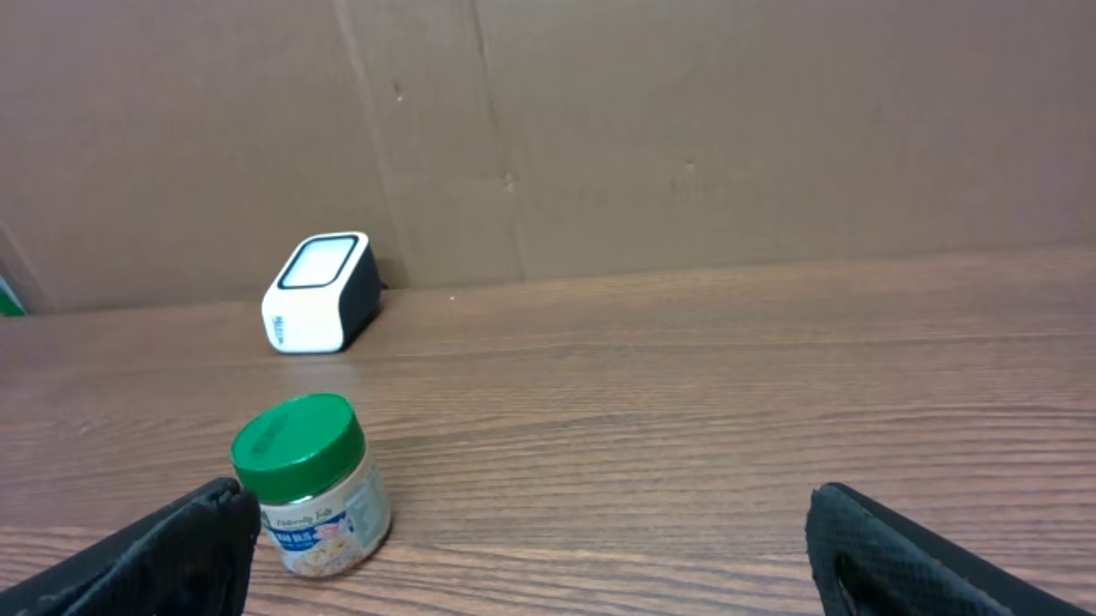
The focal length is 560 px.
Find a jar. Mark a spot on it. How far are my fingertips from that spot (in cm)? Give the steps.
Where the fingertips would meet: at (541, 509), depth ~ 9.5 cm
Jar: at (302, 461), depth ~ 27.8 cm
Ahead = object depth - fingertip depth = 27.8 - 9.5 = 18.3 cm
Right of the fingertips ~ -12.1 cm
Down from the fingertips ~ 4.3 cm
Straight-line distance = sqrt(ahead**2 + right**2 + down**2) = sqrt(18.3**2 + (-12.1)**2 + 4.3**2) = 22.4 cm
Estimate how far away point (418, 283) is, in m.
0.693
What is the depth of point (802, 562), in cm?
27.7
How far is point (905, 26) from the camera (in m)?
0.481
